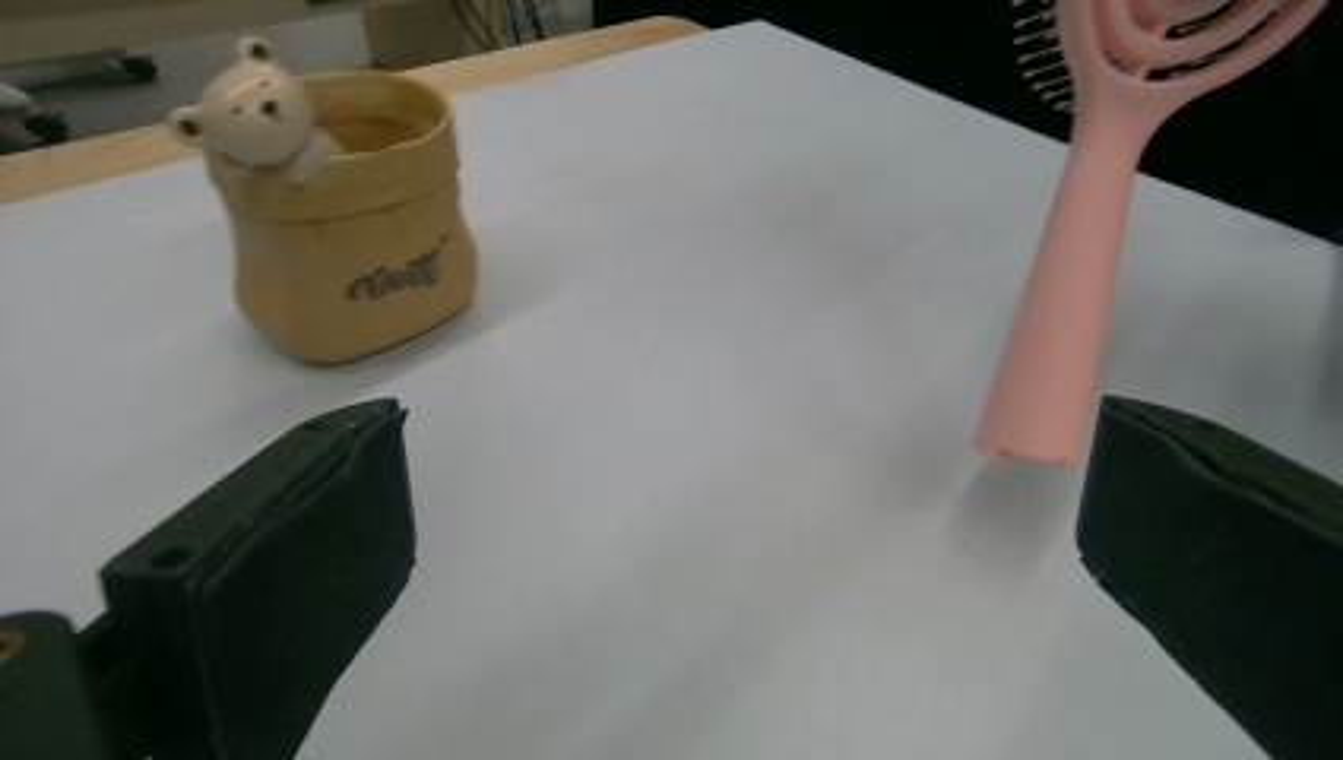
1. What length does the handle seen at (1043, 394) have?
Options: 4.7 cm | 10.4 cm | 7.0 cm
10.4 cm
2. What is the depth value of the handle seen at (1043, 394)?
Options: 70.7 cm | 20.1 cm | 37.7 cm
20.1 cm
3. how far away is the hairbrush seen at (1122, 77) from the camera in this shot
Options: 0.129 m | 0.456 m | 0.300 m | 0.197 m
0.197 m
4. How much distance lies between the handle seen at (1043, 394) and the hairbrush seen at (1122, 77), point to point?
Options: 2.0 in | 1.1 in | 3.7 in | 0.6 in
3.7 in
